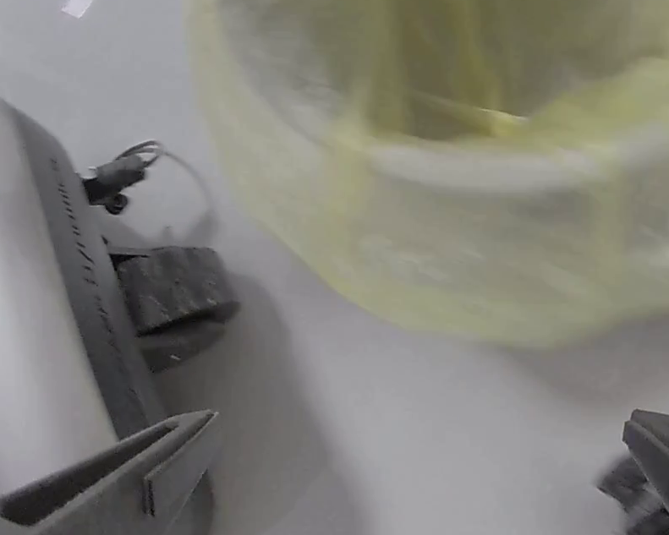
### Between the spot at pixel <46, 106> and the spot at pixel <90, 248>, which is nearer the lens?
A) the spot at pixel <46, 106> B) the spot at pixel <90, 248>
B)

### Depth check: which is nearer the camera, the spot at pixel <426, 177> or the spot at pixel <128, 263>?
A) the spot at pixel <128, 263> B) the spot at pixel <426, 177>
B)

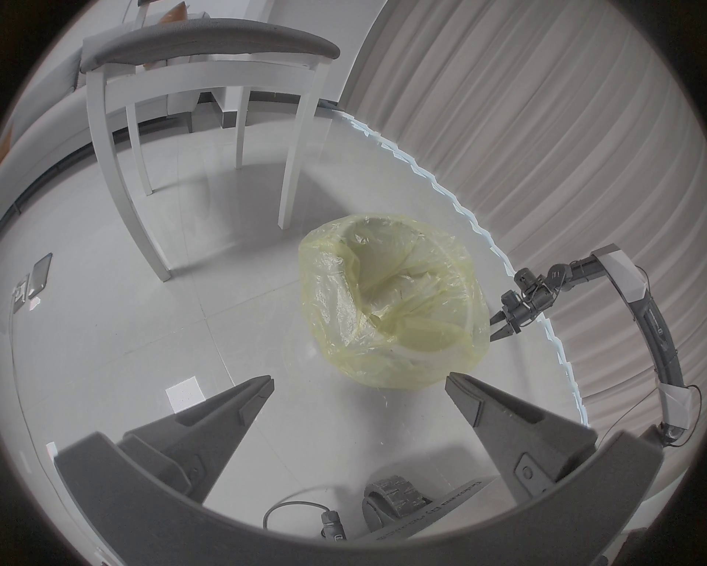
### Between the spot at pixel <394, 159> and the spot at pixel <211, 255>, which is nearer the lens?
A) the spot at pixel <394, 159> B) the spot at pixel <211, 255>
B)

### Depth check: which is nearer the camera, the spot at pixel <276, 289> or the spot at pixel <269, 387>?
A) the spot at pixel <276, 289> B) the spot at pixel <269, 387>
B)

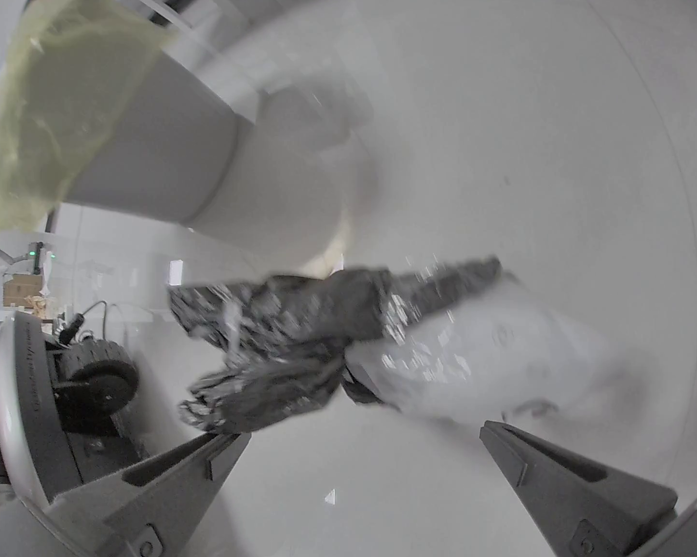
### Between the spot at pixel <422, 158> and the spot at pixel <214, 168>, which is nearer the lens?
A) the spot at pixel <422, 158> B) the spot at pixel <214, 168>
A)

